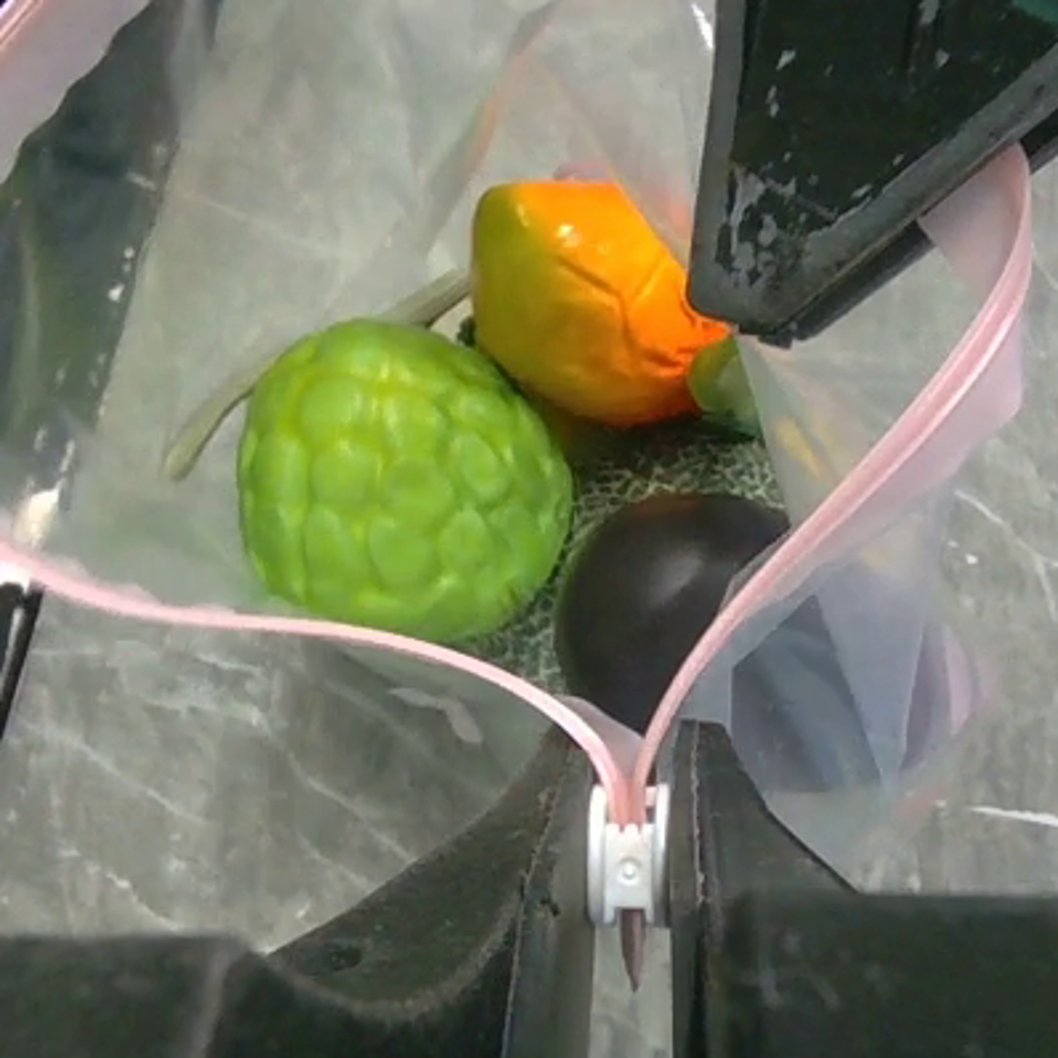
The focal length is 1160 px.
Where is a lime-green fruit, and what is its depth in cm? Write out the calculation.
Location: (408, 495)
Edge pixels: (240, 444), (570, 515)
Apparent span = √((570 - 240)² + (515 - 444)²) = 338 px
Actual span ≈ 7.0 cm
Distance from the camera = focal length · actual span / apparent span = 1160 · 7.0 / 338 = 24.0 cm
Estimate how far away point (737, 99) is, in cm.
13.5
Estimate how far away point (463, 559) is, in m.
0.239
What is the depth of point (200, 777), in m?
0.337
